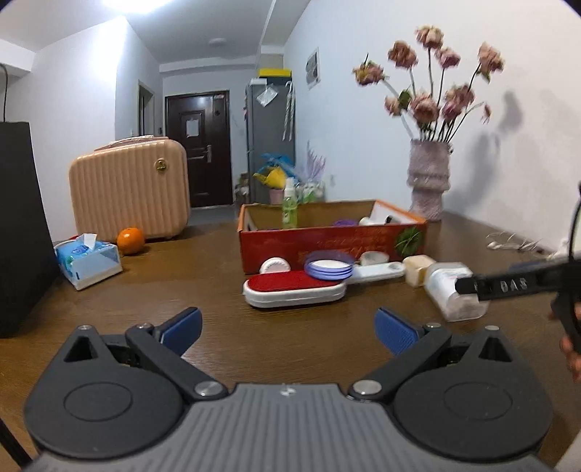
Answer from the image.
* **nearer the camera, the green spray bottle at [289, 209] or the red-topped lint brush at [294, 289]:** red-topped lint brush
* **the tissue pack at [88, 260] camera depth (cm):** 37.3
* **closer one (the purple lid at [328, 267], the red cardboard box at [326, 244]):** purple lid
* **the cream box at [417, 269] depth estimate (cm):** 36.0
* **camera-to-pink suitcase at [130, 189] distance (cm):** 54.1
* **z offset point [133, 110] from point [337, 157] (cm):** 73.2
* **deeper of point [220, 312] and point [502, 115]:** point [502, 115]
